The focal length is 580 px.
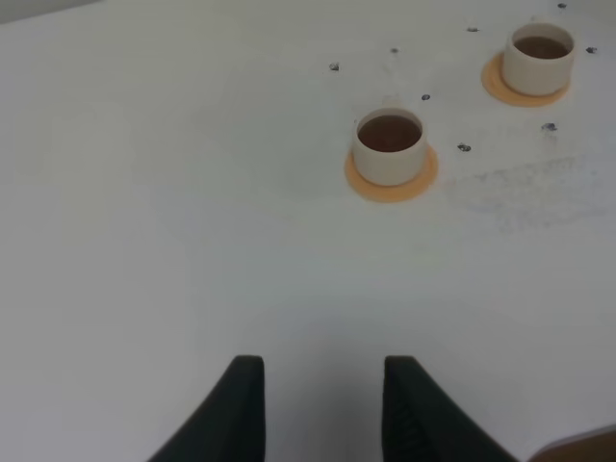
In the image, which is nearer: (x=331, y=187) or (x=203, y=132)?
(x=331, y=187)

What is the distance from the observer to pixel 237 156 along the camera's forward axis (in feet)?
1.595

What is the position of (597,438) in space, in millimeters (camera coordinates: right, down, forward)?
(155, 111, 322)

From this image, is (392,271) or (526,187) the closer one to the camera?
(392,271)

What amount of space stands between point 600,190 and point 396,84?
0.635 feet

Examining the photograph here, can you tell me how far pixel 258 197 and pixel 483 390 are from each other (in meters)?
0.217

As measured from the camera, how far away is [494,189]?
1.431 feet

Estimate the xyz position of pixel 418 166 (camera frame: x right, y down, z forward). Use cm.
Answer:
(7.7, -5.0, 43.0)

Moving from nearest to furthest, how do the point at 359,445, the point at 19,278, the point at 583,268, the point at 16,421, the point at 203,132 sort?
the point at 359,445 → the point at 16,421 → the point at 583,268 → the point at 19,278 → the point at 203,132

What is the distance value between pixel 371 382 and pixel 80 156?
12.63 inches

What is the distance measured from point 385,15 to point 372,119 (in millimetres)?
196

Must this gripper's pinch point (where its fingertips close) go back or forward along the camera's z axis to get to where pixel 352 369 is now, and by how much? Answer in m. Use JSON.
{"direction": "forward", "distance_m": 0.235}

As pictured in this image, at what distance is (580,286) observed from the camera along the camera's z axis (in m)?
0.379

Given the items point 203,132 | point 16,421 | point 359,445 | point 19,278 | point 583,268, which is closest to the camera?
point 359,445

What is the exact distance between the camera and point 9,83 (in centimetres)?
58.3

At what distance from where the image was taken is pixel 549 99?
47.9cm

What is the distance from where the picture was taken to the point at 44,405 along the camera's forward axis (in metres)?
0.364

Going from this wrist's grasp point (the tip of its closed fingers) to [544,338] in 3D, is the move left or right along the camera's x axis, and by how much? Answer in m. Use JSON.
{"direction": "right", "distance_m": 0.138}

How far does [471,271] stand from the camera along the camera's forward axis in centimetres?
39.4

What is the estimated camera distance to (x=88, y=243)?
17.44 inches

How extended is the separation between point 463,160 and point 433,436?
1.288ft

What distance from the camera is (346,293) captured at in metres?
0.393

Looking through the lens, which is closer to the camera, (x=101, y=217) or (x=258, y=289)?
(x=258, y=289)

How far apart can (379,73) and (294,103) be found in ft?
0.275

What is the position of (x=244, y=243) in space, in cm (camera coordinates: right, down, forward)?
(-5.0, 0.7, 42.8)

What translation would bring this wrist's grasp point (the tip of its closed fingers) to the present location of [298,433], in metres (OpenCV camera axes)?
(-0.011, 0.084, 0.214)

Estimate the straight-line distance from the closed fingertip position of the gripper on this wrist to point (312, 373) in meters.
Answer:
0.243
